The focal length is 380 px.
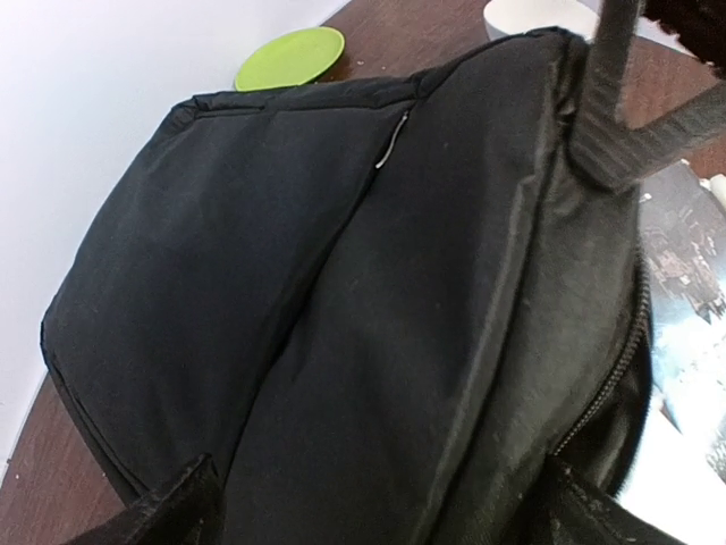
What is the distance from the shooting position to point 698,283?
202mm

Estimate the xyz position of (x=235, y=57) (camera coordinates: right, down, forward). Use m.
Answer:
(-0.185, -0.305, 0.431)

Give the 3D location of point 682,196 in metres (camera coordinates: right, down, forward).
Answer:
(0.245, -0.069, 0.229)

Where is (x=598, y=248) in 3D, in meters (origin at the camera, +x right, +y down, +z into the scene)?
(0.051, -0.008, 0.076)

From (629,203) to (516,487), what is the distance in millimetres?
70

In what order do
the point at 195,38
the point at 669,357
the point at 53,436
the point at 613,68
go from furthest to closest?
the point at 195,38, the point at 53,436, the point at 669,357, the point at 613,68

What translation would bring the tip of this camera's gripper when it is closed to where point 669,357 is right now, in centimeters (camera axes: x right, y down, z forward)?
(18.9, -0.6, 9.8)

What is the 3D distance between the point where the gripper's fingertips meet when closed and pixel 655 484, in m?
0.172

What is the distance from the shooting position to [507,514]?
74mm

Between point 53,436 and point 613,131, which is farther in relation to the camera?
point 53,436

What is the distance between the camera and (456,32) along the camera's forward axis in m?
0.398

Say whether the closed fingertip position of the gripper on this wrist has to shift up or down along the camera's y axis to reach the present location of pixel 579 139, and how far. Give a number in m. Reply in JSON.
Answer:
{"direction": "up", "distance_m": 0.086}

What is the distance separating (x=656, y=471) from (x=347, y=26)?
1.944ft

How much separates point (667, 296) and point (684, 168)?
5.00 inches

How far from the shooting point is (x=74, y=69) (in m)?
0.272

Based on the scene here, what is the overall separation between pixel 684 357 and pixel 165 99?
565 millimetres

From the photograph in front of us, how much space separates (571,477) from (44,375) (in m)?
0.541

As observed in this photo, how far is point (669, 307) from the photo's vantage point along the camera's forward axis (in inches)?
7.99

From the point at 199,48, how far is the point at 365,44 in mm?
213

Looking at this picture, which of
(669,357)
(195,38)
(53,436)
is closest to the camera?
(669,357)

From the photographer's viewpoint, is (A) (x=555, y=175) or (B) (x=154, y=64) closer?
(A) (x=555, y=175)

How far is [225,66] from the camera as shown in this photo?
1.399ft

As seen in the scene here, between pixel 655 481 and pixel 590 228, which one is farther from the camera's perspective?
pixel 655 481

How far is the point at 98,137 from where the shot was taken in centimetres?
33.4

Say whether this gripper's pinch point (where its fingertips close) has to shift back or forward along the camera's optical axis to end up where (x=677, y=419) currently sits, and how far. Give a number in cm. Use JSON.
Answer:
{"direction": "forward", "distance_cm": 8.2}

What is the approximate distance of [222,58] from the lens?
1.368 feet

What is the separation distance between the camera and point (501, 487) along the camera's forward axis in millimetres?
73
